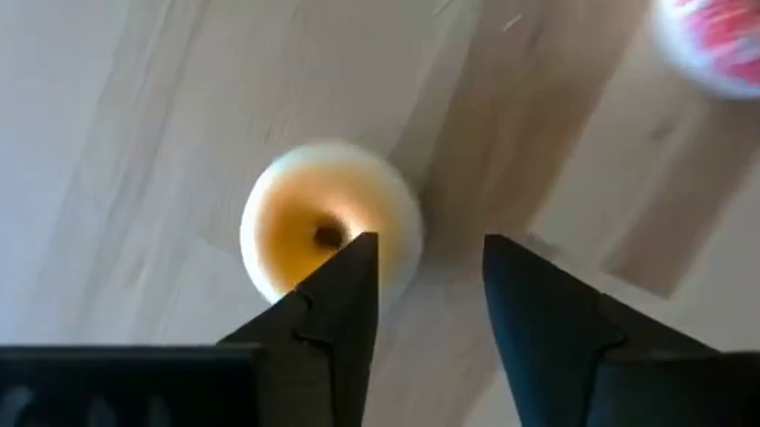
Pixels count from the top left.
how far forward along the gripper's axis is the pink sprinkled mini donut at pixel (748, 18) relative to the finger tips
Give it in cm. 0.8 centimetres.
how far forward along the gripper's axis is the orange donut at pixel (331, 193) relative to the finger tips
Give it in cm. 1.2 centimetres.
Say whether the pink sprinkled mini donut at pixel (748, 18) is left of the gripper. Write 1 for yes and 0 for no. 0
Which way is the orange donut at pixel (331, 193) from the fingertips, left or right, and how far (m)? 0.027 metres left.
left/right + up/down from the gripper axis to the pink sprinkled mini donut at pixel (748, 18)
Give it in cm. 6.6 centimetres right, 5.5 centimetres up.
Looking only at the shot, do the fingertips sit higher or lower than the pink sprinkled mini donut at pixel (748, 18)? Lower.
